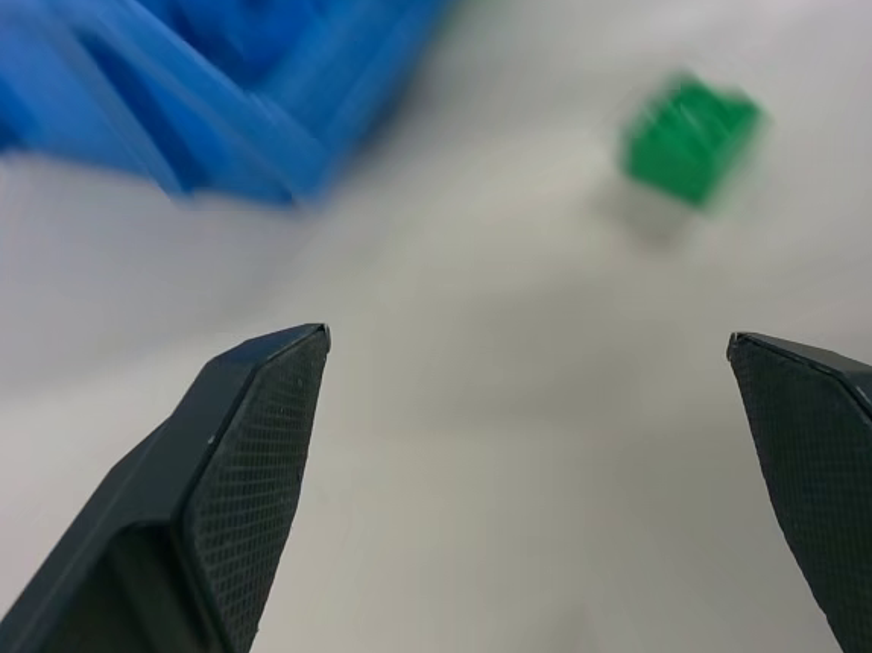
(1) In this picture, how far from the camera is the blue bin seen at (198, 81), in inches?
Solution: about 6.7 inches
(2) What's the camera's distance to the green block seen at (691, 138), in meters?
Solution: about 0.187 meters
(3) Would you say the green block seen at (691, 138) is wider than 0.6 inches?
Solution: yes
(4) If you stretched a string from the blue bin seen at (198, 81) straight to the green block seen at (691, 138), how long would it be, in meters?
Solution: about 0.148 meters
